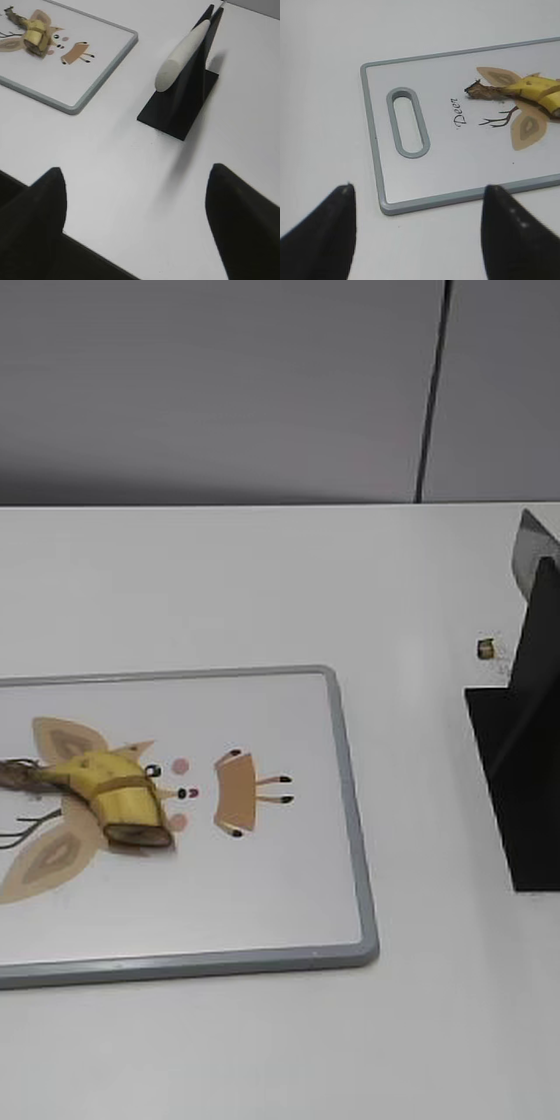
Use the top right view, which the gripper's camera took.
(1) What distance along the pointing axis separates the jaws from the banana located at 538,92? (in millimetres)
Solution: 312 mm
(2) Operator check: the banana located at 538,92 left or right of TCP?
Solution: right
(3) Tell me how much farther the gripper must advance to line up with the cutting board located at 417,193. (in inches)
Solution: 8.5 in
